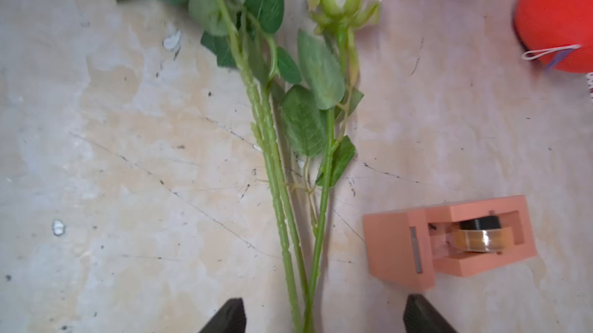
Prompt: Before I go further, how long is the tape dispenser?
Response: approximately 12.9cm

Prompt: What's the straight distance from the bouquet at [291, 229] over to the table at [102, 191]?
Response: approximately 11.8cm

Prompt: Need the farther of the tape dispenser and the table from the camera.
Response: the tape dispenser

